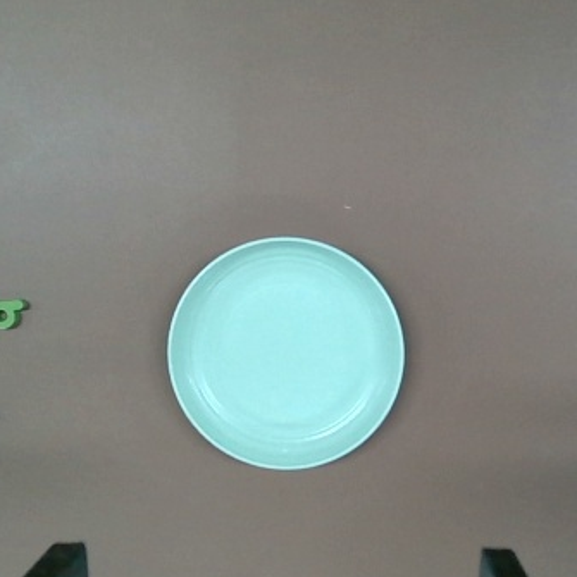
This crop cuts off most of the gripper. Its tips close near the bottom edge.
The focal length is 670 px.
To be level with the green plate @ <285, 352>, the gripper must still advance sixteen inches.
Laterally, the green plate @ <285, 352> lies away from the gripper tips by one inch left.
